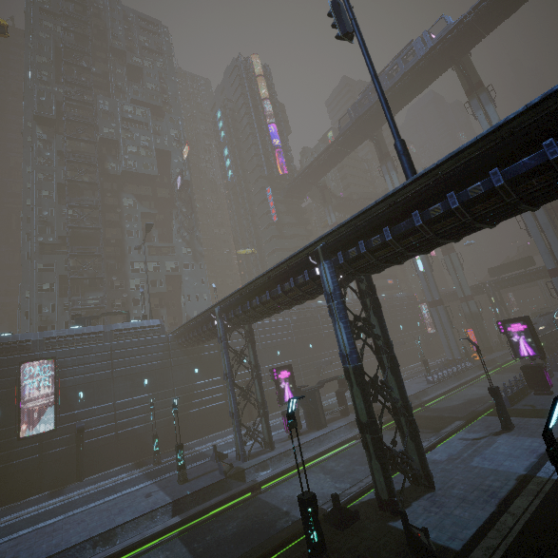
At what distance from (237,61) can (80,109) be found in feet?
138

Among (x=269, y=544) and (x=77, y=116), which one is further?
(x=77, y=116)

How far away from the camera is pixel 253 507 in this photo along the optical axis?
60.7 ft

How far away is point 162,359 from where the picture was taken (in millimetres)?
34714

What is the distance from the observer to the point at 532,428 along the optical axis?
1867 cm

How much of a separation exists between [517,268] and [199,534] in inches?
2651

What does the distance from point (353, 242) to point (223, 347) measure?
15.7 m

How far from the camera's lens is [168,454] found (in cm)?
3030

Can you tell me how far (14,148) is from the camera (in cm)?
7607

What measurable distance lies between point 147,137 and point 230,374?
50.4 meters

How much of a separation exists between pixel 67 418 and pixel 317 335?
1302 inches

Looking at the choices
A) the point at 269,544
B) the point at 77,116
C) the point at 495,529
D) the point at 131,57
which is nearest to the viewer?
the point at 495,529

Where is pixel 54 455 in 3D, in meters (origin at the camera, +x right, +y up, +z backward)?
(-20.11, -15.79, -27.32)

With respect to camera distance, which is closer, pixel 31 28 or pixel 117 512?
pixel 117 512

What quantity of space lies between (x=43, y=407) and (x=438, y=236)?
115 feet

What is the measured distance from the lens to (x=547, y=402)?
22.6 meters

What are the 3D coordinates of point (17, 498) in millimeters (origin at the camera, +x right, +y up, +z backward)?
(-21788, -18248, -25452)

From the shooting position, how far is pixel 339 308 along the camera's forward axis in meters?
14.6

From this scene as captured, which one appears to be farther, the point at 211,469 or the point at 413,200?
the point at 211,469

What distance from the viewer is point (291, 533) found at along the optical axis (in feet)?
45.1

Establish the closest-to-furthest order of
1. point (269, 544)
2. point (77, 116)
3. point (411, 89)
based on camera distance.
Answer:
point (269, 544) → point (411, 89) → point (77, 116)

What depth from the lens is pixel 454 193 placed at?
1025cm

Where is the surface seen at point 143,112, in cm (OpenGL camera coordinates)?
(-2598, 3181, -5657)
